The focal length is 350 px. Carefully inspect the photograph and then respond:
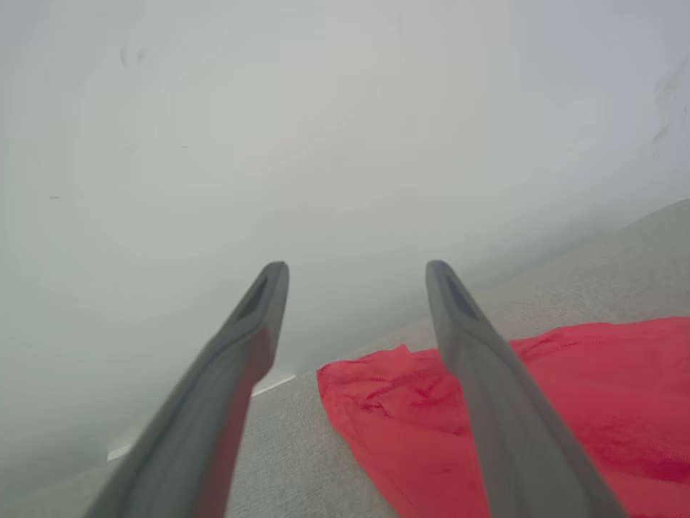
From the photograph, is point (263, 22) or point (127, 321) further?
point (127, 321)

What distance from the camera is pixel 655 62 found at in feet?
1.358

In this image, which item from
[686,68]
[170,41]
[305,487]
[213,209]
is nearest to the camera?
[305,487]

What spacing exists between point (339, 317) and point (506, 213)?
0.887 ft

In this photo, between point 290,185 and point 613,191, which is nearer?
point 290,185

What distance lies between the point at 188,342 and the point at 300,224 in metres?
0.198

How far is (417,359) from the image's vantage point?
30.7 centimetres

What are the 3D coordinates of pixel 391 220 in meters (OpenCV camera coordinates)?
(0.056, -0.047, 0.423)

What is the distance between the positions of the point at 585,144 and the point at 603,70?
9.3 cm

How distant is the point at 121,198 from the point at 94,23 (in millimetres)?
141

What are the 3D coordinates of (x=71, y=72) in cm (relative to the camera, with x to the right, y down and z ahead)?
(-21.1, -14.4, 27.1)

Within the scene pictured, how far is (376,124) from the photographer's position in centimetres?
35.7

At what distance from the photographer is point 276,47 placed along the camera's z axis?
0.299 m

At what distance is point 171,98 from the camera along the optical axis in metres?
0.298

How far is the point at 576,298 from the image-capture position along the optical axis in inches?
13.07

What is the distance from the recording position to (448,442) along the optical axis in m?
0.239

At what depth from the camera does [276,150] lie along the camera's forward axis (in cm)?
34.4

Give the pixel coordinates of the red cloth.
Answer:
[594, 410]
